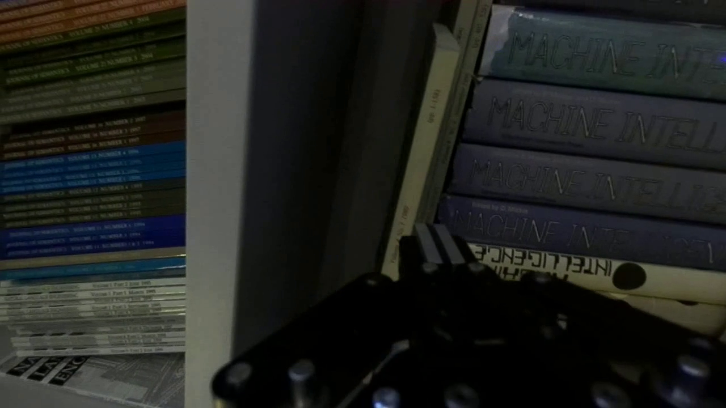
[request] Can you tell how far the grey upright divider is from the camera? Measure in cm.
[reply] 15.2
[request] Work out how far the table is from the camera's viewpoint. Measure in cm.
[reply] Can't see any table
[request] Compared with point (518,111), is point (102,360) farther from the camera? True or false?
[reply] True
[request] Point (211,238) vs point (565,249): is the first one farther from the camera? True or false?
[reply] False
